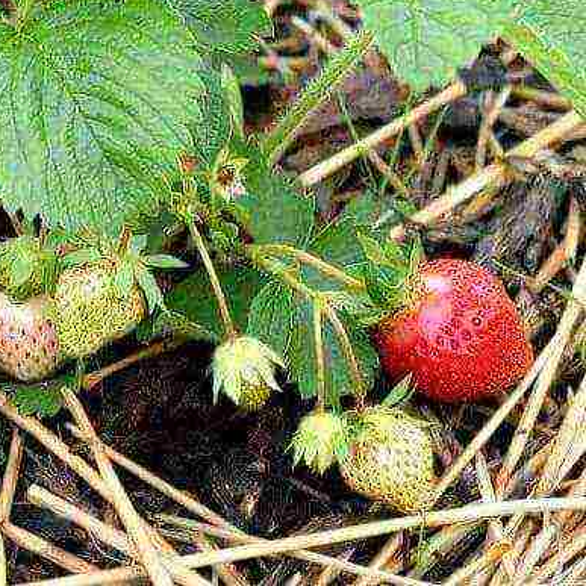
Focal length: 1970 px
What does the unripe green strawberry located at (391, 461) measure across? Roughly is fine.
Roughly 19 mm.
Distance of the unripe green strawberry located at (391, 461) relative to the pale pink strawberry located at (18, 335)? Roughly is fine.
Estimated: 85 mm.
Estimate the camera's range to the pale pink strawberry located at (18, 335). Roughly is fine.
Close to 428 mm.
